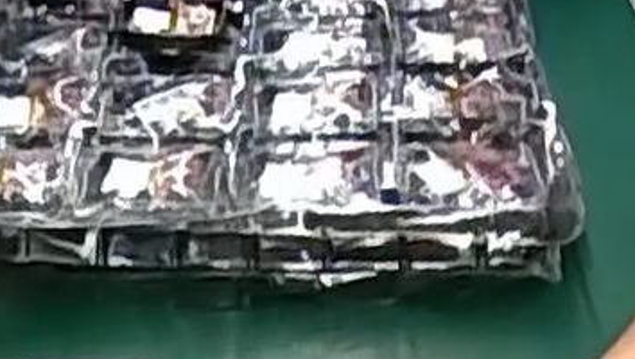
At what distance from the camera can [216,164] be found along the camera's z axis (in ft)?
1.508

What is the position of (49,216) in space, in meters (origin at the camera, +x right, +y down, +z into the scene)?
(-0.088, 0.012, 0.428)

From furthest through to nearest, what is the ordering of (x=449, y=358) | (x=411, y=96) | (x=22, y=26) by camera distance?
(x=22, y=26) → (x=411, y=96) → (x=449, y=358)

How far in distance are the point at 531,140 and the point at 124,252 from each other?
0.148 metres

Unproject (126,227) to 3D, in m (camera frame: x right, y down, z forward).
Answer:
(-0.062, 0.015, 0.428)

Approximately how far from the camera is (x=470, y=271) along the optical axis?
1.432 feet

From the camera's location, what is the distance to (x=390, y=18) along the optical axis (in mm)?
534

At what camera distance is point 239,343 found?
43.2cm

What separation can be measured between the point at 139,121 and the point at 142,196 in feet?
0.139

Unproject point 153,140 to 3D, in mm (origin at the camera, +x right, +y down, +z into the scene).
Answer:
(-59, -14, 471)

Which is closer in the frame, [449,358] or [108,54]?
[449,358]

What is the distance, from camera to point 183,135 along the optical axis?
471 millimetres

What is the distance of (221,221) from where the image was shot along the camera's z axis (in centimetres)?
43.2

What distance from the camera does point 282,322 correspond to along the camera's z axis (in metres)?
0.440

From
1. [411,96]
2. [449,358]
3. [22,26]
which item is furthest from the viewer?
[22,26]

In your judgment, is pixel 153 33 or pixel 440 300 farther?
pixel 153 33

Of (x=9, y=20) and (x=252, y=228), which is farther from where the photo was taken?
(x=9, y=20)

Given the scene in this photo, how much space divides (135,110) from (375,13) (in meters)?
0.117

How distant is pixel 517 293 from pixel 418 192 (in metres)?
0.048

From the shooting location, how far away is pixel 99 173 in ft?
1.506

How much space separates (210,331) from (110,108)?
0.096 metres

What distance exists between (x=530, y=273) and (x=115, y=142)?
0.501ft

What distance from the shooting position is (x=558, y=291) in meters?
0.454
